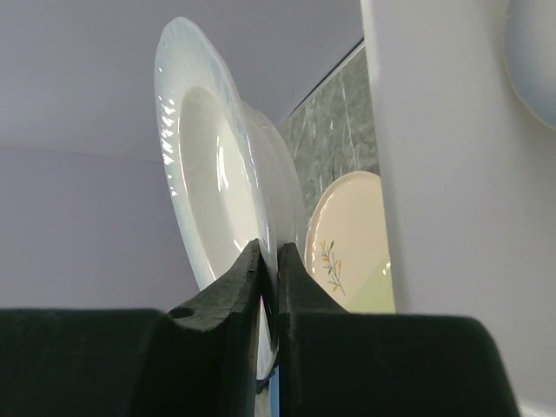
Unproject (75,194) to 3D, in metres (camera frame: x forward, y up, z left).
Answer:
(0.885, 0.033, 0.549)

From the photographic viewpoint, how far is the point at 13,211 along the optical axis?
819mm

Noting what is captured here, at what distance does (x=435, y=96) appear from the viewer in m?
0.222

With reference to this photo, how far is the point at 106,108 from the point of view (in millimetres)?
708

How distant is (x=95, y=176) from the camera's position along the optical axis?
914mm

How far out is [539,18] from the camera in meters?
0.236

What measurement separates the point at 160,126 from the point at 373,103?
0.144 meters

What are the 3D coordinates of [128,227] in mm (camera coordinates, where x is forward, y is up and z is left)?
(920, -55, 425)

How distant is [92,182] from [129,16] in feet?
1.836

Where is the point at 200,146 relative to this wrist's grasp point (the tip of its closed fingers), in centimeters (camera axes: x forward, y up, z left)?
(7.8, 5.9, 5.1)

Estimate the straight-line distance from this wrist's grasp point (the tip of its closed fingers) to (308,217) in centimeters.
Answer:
48.0

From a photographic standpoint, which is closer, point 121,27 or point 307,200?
point 121,27

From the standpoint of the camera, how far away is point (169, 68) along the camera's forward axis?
19.1 cm

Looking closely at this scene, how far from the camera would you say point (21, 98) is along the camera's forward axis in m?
0.655

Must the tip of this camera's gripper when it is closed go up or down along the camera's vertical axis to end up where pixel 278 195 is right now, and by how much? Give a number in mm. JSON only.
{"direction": "up", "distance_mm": 23}

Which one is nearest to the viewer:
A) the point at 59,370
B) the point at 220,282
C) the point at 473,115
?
the point at 59,370

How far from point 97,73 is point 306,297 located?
66.6 cm

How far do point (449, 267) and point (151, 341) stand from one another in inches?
7.65

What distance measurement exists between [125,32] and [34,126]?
1.353 feet

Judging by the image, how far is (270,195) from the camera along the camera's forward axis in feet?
0.441

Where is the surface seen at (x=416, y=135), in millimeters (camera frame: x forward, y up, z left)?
(210, 44, -81)

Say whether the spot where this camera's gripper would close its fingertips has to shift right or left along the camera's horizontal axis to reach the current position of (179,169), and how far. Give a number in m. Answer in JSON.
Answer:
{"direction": "left", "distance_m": 0.069}

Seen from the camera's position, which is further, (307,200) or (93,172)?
(93,172)

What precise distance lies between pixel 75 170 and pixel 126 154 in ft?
0.448

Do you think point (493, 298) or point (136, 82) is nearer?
point (493, 298)

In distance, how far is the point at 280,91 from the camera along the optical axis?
0.679 m

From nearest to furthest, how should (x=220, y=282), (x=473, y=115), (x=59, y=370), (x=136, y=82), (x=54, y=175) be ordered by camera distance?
(x=59, y=370) → (x=220, y=282) → (x=473, y=115) → (x=136, y=82) → (x=54, y=175)
